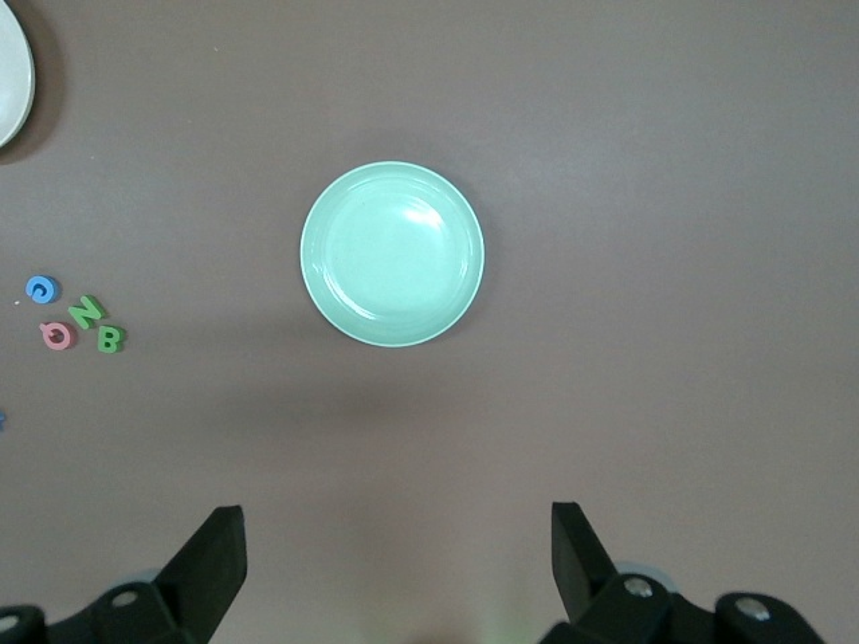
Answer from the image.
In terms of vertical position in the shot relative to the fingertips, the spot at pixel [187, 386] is further up.
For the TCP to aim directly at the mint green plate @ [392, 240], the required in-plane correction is 0.03 m to the left and 0.10 m up.
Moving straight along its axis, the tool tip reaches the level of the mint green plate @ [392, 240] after 0.43 m.
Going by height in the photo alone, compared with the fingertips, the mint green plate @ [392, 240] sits higher.
